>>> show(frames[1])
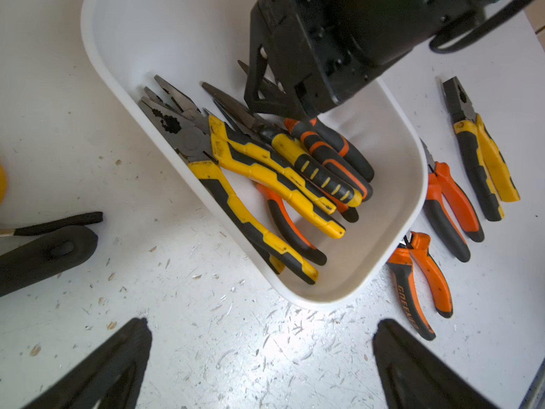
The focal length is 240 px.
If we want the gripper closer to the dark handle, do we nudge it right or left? left
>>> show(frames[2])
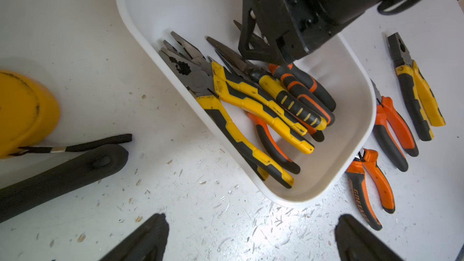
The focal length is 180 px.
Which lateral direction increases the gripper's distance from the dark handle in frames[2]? right
